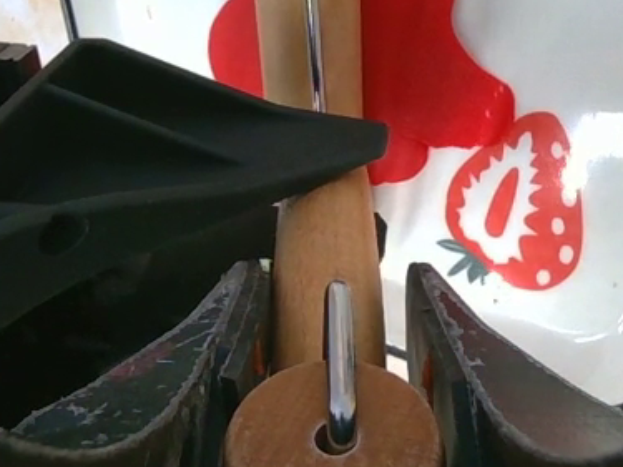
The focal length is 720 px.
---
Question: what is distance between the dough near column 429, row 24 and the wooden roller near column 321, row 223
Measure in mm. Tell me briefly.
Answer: It's about 86 millimeters.

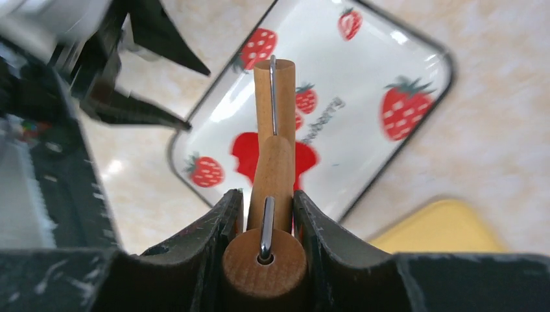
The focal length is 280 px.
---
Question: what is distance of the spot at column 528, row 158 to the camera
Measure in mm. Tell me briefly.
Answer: Looks like 332 millimeters.

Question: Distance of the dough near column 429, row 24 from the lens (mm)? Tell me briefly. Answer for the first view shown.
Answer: Somewhere near 210 millimeters.

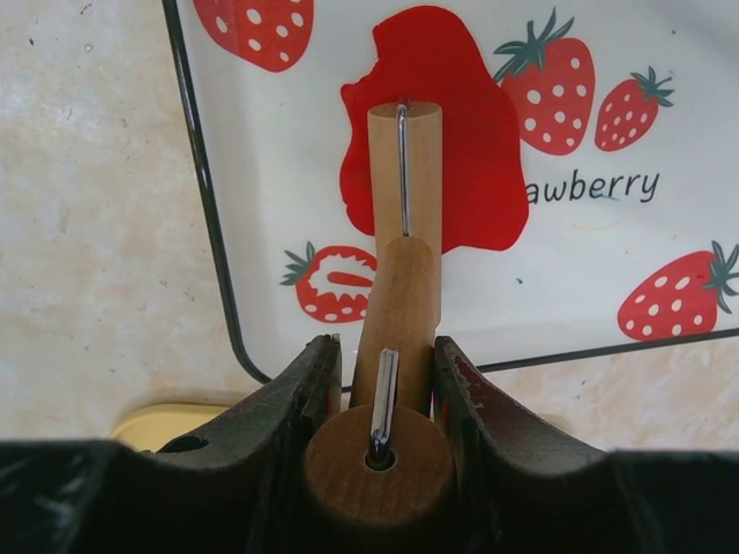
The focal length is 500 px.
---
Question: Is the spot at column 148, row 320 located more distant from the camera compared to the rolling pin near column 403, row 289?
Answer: yes

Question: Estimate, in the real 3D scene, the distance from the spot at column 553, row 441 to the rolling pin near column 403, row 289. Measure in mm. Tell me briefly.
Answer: Looks like 91 millimeters.

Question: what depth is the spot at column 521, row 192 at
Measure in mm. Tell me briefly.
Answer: Its depth is about 251 millimeters.

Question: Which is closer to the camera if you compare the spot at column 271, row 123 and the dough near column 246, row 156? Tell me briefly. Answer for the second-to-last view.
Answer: Closer: the spot at column 271, row 123

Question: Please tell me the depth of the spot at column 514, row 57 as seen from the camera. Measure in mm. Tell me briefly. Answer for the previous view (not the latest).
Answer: 345 millimeters, roughly.

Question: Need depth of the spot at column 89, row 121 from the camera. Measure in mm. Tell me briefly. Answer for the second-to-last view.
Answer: Maybe 482 millimeters.

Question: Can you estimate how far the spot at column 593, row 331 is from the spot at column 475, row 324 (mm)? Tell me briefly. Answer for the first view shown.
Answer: Somewhere around 125 millimeters.

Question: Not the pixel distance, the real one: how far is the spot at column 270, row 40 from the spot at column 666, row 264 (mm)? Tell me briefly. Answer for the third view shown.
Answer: My estimate is 253 millimeters.

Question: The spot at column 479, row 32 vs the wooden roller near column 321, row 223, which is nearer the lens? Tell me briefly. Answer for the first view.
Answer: The wooden roller near column 321, row 223 is closer to the camera.

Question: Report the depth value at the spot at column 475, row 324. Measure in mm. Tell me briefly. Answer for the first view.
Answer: Its depth is about 109 millimeters.

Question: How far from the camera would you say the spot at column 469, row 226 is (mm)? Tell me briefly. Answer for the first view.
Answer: I'd say 232 millimeters.

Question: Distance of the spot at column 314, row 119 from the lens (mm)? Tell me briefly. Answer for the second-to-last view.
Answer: 391 millimeters or so.

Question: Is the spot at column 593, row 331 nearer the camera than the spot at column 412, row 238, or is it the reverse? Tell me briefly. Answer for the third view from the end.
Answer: The spot at column 593, row 331 is the nearer one.

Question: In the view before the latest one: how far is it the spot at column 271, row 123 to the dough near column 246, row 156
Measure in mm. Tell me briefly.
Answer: About 217 millimeters apart.

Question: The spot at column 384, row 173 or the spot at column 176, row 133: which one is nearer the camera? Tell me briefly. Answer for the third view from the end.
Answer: It looks like the spot at column 176, row 133 is nearer.

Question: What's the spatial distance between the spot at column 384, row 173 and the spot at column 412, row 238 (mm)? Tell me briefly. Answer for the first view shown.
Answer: I get 25 millimeters.

